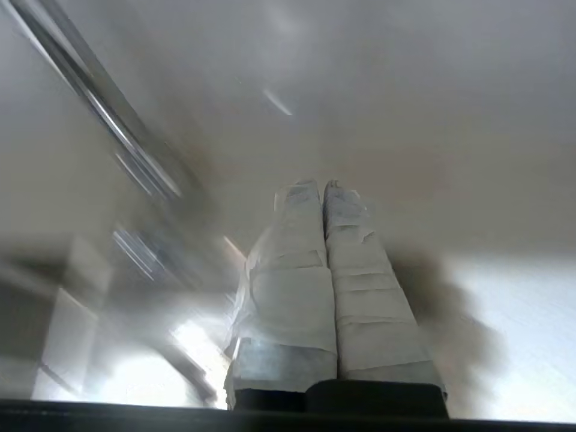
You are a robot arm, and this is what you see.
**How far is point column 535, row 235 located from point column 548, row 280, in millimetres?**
41 millimetres

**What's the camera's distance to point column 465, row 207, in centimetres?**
37.0 centimetres

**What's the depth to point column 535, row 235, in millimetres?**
353 millimetres

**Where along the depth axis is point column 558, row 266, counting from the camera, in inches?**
13.5 inches

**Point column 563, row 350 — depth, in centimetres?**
31.9 centimetres

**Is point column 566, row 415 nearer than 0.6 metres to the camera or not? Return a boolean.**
true

